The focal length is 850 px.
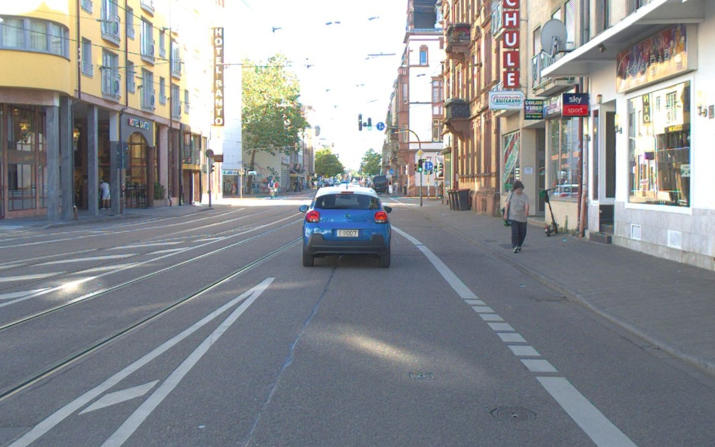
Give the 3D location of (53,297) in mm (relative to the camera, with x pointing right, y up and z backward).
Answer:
(-4062, -944, -11468)

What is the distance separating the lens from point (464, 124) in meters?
44.5

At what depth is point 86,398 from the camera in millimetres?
6143

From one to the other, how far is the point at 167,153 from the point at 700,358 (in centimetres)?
4870

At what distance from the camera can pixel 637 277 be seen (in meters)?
12.8

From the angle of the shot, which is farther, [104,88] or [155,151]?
[155,151]

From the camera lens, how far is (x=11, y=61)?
107 ft

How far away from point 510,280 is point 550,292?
135 cm

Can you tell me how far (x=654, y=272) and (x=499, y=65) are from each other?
22.7 meters

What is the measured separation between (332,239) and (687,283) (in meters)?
6.24

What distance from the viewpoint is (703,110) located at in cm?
1357

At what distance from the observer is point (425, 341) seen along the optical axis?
8488mm

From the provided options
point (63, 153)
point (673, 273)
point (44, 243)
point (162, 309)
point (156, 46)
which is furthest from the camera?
point (156, 46)

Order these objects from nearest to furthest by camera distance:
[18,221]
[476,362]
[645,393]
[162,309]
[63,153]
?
1. [645,393]
2. [476,362]
3. [162,309]
4. [18,221]
5. [63,153]

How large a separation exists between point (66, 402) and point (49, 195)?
30.4 m

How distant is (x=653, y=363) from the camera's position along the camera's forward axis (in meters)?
7.72

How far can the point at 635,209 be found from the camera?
17.4 meters

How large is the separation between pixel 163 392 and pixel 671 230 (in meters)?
11.4

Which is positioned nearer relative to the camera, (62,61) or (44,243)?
(44,243)

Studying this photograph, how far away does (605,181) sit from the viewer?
1988 centimetres

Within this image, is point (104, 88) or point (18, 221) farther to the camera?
point (104, 88)

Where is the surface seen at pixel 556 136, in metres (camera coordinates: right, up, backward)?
(6.09, 2.53, -25.63)

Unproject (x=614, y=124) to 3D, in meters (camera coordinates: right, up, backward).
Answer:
(6.13, 2.25, -19.93)
